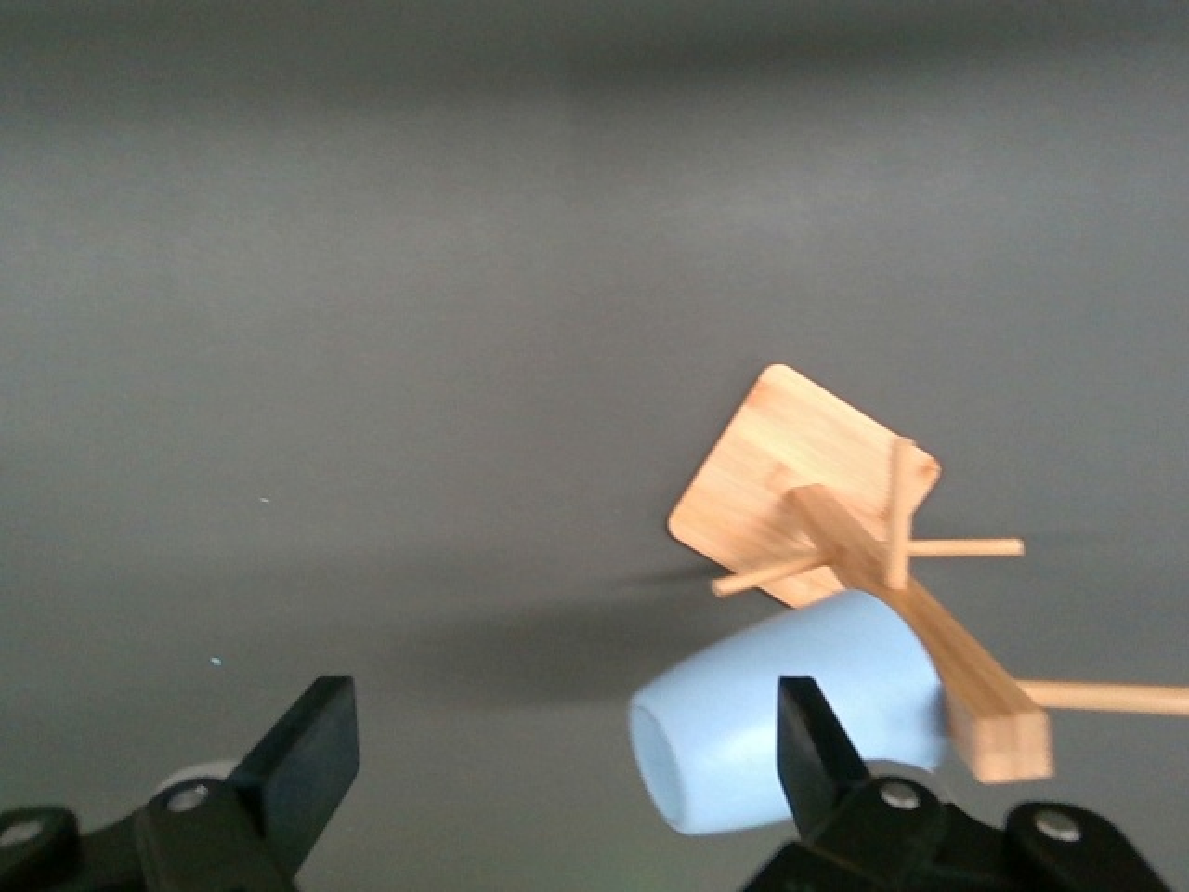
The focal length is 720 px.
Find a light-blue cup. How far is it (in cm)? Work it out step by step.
Pixel: (703, 720)
Edge pixels: (637, 765), (933, 665)
Apparent span = sqrt((933 - 637)^2 + (765 - 665)^2) = 312 px
Actual span ≈ 12.3 cm
Depth = focal length * actual span / apparent span = 720 * 12.3 / 312 = 28.4 cm
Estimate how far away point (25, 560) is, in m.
0.620
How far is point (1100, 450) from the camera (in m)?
0.557
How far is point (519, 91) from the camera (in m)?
0.535
